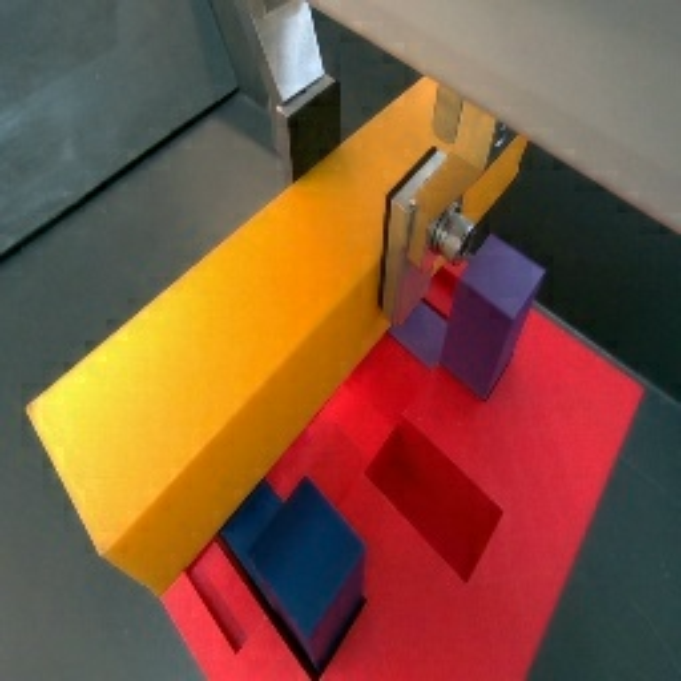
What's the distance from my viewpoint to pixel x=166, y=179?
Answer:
I'd estimate 42 centimetres.
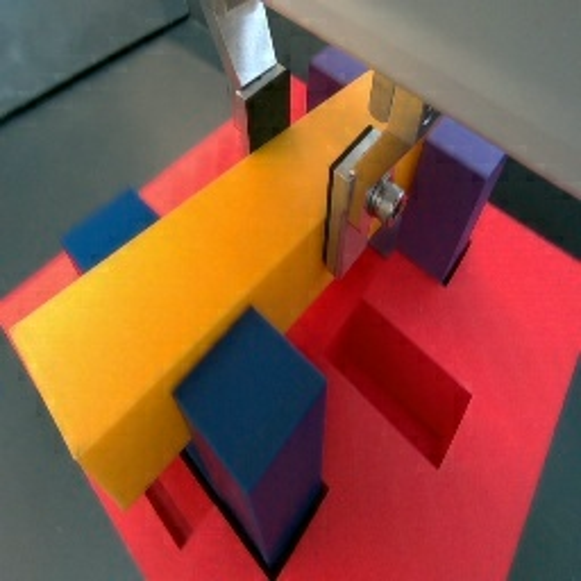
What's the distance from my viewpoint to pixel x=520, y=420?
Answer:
I'd estimate 15 centimetres.
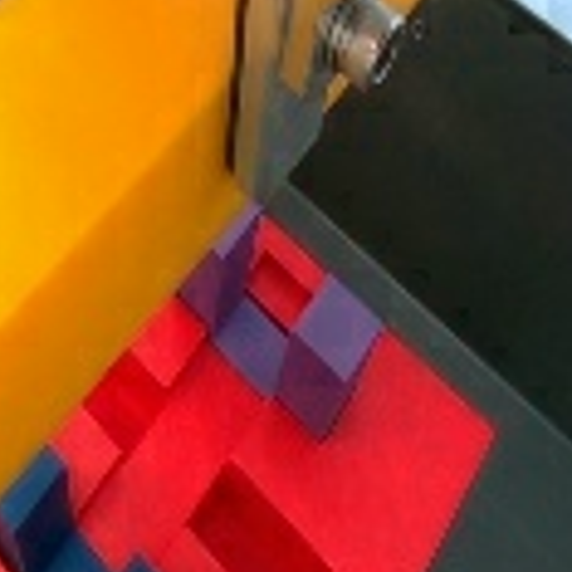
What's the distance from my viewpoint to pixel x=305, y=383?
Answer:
I'd estimate 37 centimetres.
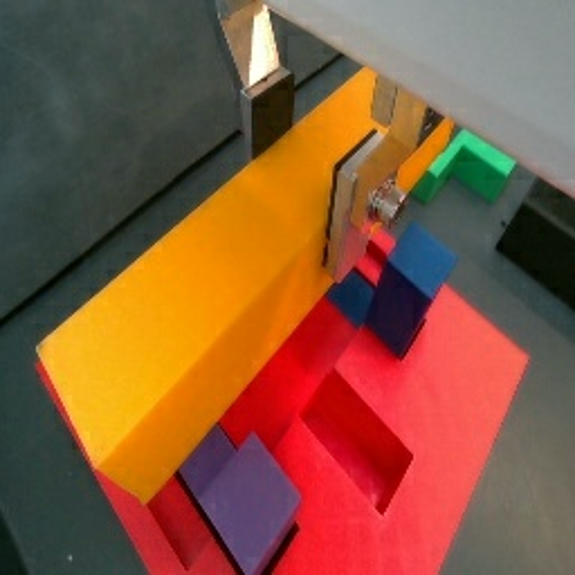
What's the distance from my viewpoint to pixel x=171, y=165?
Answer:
I'd estimate 36 centimetres.
